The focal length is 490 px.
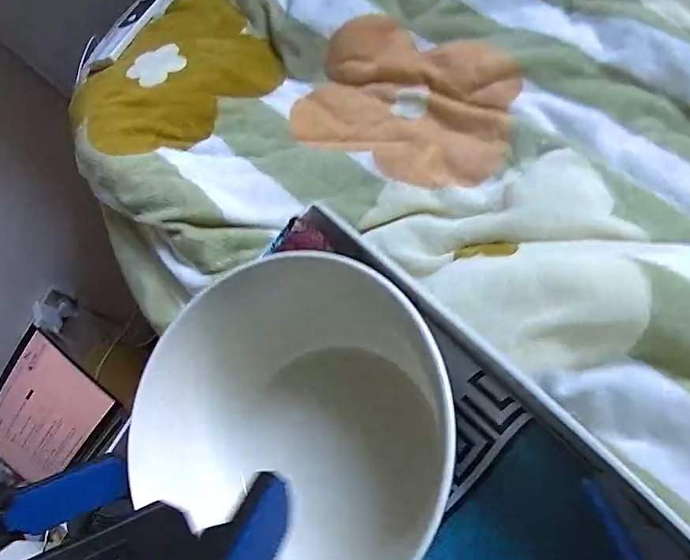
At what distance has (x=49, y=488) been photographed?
14.8 centimetres

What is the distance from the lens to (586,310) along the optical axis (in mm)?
287

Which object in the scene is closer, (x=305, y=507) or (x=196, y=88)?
(x=305, y=507)

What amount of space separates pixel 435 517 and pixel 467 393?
0.062 metres

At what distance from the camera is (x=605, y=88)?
0.395 meters

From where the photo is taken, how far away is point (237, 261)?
0.435 m

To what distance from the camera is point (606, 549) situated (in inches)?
4.41

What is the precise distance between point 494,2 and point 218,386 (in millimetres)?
527

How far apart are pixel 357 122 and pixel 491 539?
1.457 feet

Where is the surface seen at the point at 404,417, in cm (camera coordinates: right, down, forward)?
(1.9, 4.6, 15.6)

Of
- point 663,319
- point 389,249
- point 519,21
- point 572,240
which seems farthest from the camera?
point 519,21

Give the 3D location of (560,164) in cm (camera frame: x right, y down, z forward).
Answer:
(17.8, -10.4, 37.6)

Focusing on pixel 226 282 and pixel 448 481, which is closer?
pixel 448 481

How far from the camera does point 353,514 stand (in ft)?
0.494

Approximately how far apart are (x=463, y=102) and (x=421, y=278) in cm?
20.5

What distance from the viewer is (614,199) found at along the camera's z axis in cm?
34.4

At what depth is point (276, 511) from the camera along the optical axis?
100 mm

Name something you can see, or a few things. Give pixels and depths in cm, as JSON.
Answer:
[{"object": "bowl", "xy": [304, 442], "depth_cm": 17.2}, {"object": "pink-lit laptop screen", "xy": [48, 418], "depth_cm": 66.3}]
